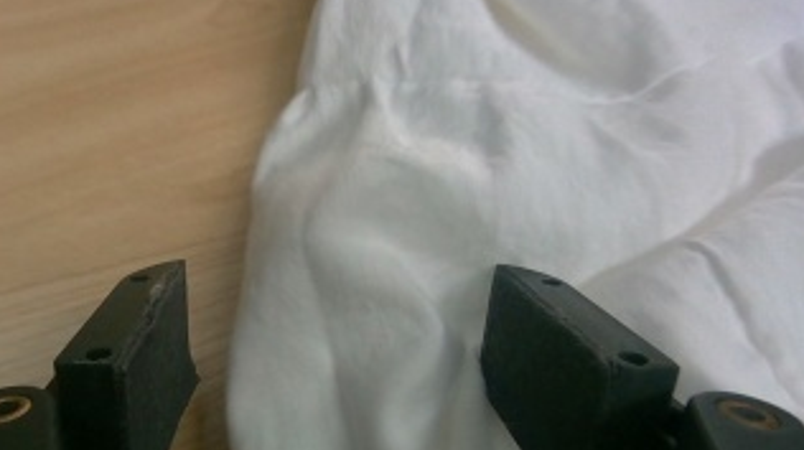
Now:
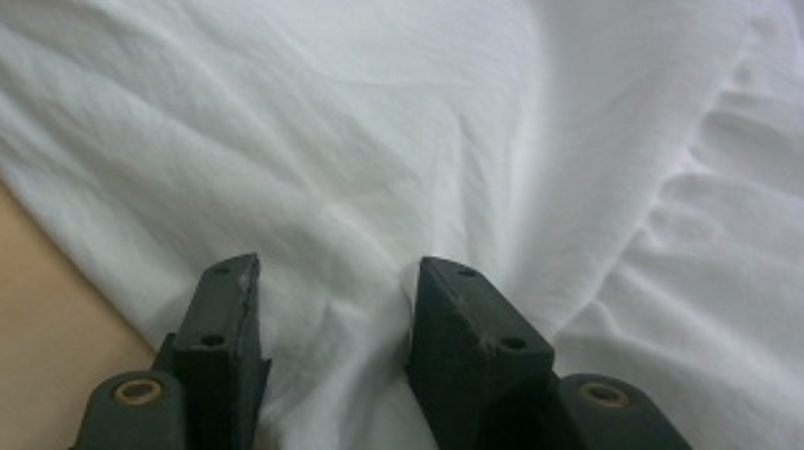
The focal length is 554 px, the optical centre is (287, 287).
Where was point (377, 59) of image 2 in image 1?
out of view
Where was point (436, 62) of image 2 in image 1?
out of view
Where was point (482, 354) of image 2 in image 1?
on the gripper
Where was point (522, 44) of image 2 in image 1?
out of view
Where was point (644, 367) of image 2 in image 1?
out of view
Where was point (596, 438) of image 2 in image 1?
on the gripper
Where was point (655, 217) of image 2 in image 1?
out of view
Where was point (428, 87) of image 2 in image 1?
out of view
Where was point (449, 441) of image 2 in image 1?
on the gripper
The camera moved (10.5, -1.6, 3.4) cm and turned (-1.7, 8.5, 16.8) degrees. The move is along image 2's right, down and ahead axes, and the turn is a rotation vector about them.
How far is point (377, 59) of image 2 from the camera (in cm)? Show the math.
In image 1: out of view, so can't triangulate
Depth ~ 16.5 cm
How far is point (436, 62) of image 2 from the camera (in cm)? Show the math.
In image 1: out of view, so can't triangulate
Depth ~ 17.0 cm
